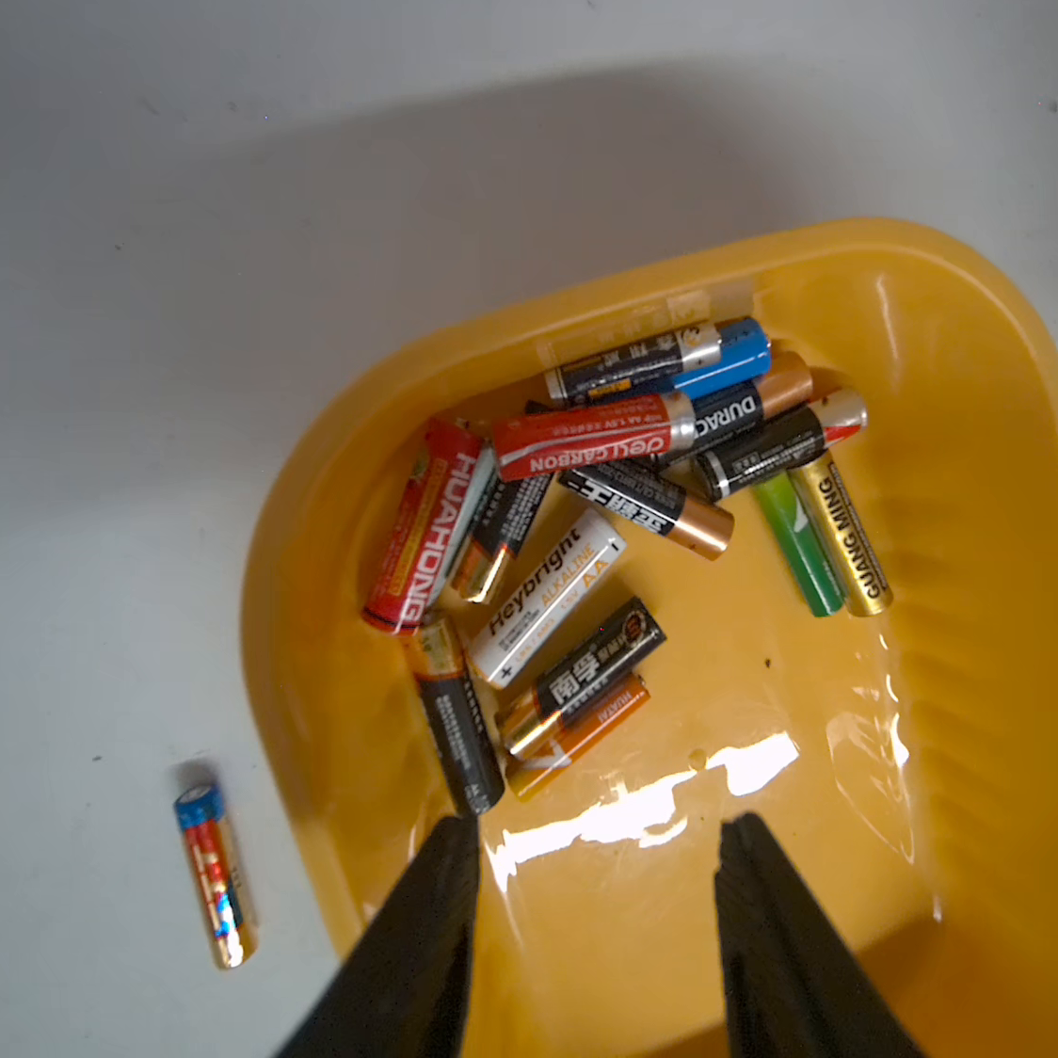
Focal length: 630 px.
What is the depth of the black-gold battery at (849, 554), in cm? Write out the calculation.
Physical size ~ 4.6 cm
Edge pixels: (809, 462), (876, 614)
Size in the image = sqrt((876 - 809)**2 + (614 - 462)**2) = 166 px
Depth = focal length * physical size / size in the image = 630 * 4.6 / 166 = 17.5 cm
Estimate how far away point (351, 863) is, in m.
0.112
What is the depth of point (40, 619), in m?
0.151
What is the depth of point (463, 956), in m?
0.086
